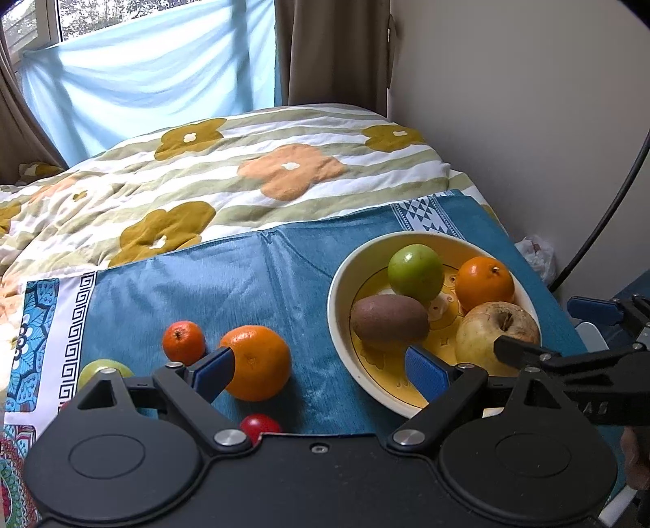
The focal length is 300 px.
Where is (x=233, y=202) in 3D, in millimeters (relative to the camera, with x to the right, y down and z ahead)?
(-209, -189, 693)

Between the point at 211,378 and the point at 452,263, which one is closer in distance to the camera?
the point at 211,378

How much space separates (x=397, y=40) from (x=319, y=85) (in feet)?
1.41

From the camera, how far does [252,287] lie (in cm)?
29.6

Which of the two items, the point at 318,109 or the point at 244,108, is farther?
the point at 244,108

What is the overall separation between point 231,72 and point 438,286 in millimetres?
1448

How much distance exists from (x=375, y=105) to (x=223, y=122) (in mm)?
754

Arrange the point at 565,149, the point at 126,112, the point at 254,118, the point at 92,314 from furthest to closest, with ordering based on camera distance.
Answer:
the point at 126,112 → the point at 254,118 → the point at 565,149 → the point at 92,314

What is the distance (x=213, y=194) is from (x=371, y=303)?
24.18 inches

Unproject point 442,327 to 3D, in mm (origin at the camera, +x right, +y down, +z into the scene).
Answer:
(113, 43, 263)

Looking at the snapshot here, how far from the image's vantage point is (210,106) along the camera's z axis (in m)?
1.24

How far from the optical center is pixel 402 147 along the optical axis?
2.827 ft

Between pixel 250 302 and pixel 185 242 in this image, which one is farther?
pixel 185 242

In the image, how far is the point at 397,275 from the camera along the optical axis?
257 mm

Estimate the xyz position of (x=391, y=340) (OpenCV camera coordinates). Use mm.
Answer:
(56, 46, 230)

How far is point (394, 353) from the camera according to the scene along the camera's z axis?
24.4 cm

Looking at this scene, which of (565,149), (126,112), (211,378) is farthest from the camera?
(126,112)

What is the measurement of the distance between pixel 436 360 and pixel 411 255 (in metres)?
0.15

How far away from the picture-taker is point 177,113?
119.6cm

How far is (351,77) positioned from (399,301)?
54.17 inches

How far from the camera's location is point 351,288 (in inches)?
10.84

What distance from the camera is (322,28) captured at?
967 mm

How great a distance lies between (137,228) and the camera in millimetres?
655
